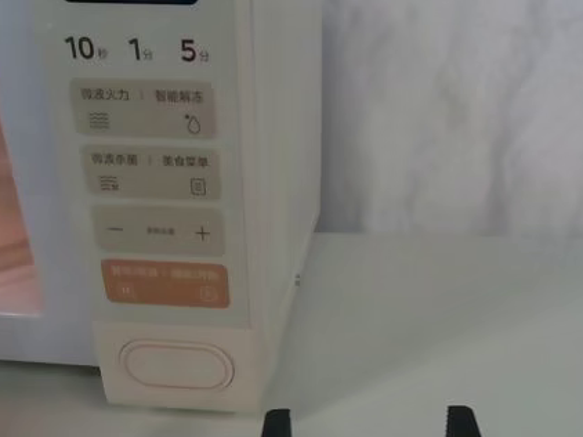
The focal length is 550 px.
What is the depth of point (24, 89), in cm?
21.5
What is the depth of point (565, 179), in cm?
58.3
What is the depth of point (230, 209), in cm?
23.2
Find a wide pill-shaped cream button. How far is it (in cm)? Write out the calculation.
Pixel: (174, 365)
Edge pixels: (120, 363), (232, 368)
Size in pixels = √((232 - 120)² + (368 - 363)²) = 112 px
Real size ≈ 5.7 cm
Depth = focal length × real size / size in pixels = 550 × 5.7 / 112 = 28.0 cm
